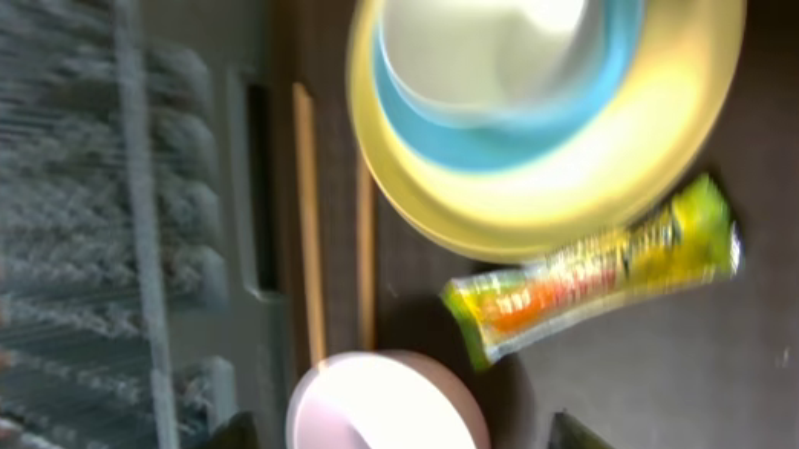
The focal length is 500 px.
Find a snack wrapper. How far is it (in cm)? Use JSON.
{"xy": [675, 252], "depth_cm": 21.3}
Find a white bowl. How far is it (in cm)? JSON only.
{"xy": [388, 429], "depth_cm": 31.2}
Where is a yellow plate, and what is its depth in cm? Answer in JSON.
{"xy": [499, 215], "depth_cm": 25.3}
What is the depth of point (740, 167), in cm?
20.1
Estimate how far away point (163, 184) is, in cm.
28.2
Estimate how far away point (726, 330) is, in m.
0.210
